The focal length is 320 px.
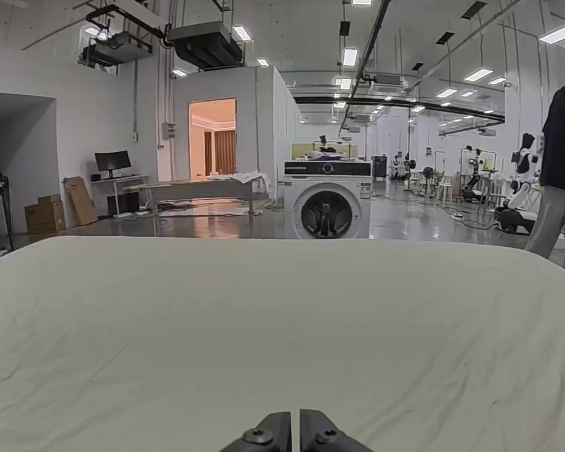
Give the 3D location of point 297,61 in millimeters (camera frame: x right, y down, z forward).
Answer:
(379, -4832, 8662)

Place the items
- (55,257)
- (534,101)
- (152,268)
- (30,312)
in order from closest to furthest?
(30,312)
(152,268)
(55,257)
(534,101)

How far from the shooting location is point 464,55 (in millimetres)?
7056

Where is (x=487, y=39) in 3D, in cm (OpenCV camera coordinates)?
(502.3, -500.6, 620.0)

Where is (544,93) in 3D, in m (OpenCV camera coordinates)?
(5.603, -3.211, 5.101)

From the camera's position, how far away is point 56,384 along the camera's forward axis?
0.318 meters

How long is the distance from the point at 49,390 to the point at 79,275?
509mm

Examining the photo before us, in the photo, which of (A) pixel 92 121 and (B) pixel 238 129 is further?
(B) pixel 238 129

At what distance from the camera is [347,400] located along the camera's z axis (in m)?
0.307

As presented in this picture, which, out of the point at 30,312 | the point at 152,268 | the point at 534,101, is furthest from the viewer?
the point at 534,101

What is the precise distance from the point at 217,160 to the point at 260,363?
7.576 meters

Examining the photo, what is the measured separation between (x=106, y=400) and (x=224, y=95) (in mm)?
7398

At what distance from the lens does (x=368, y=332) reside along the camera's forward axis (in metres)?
0.452

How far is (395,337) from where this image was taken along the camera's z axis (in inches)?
17.12

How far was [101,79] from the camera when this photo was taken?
18.295 feet

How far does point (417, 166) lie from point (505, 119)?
2.515 meters

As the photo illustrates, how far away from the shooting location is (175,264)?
32.15 inches

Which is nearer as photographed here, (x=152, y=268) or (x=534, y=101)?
(x=152, y=268)

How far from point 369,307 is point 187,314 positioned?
32.5 centimetres

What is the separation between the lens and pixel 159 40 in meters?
6.014

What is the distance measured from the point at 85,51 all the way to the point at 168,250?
6660mm

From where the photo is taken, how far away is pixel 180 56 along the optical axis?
5.740 metres

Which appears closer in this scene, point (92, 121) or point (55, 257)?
point (55, 257)
